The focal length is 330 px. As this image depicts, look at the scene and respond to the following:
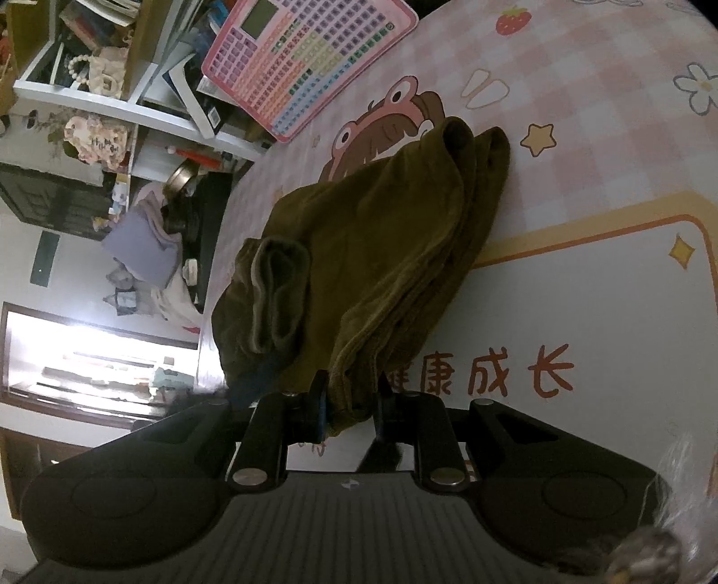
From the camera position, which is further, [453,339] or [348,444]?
[348,444]

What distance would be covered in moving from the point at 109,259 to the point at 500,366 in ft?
9.631

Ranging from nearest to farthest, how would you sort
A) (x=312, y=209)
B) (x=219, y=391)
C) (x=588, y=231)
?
(x=588, y=231) → (x=312, y=209) → (x=219, y=391)

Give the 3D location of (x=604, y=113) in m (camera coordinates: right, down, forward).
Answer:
(0.149, -0.108, 0.128)

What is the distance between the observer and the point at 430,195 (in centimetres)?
20.0

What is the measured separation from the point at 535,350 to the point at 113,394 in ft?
12.506

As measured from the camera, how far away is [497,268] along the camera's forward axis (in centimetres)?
18.0

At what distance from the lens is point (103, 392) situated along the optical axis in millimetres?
2715

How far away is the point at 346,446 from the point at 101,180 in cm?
176.2

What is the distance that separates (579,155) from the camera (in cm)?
14.3

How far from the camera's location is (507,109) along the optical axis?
18.8 centimetres

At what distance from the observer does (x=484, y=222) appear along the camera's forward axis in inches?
7.16

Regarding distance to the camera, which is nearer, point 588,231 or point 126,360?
point 588,231

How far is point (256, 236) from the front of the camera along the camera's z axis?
1.740ft

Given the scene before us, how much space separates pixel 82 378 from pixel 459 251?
12.155 feet

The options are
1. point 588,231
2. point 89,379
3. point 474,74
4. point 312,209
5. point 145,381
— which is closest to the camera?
point 588,231

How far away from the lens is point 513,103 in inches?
7.22

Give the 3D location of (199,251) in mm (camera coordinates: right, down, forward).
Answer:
(-358, -117, 760)

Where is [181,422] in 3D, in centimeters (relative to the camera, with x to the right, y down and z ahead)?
(-4.2, 3.1, 7.4)

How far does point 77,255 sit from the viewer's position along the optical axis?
2070 millimetres

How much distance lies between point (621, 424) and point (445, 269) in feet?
0.421

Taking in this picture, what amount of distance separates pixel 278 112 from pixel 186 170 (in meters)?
0.488

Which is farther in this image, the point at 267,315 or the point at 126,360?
the point at 126,360
